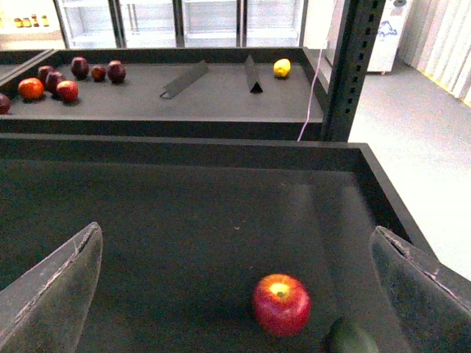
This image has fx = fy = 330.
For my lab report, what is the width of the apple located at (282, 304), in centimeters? 7.9 cm
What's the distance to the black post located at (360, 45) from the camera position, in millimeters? 654 mm
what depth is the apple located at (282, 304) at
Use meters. 0.444 m
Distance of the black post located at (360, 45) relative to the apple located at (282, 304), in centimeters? 52.2 cm
